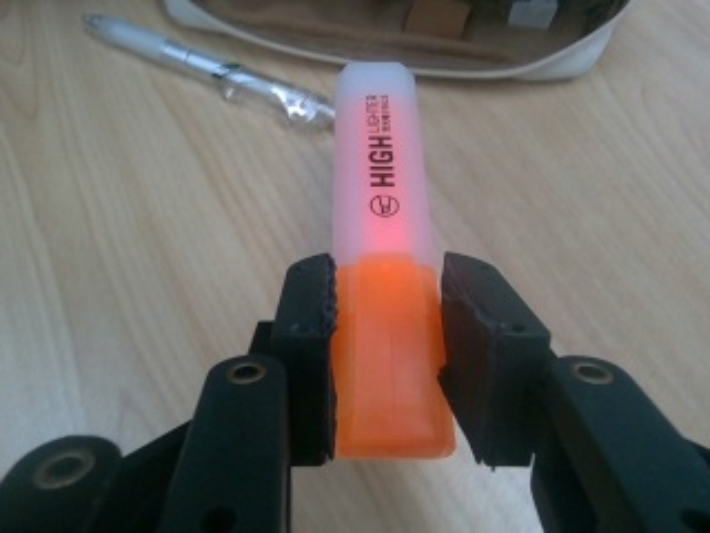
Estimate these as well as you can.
The real-world width of the orange highlighter is close to 1.8cm.
As for the pen seen at [305, 107] and the orange highlighter, the farther away is the pen.
The Euclidean distance from the orange highlighter seen at [393, 414] to the pen seen at [305, 107] measures 15.5cm.
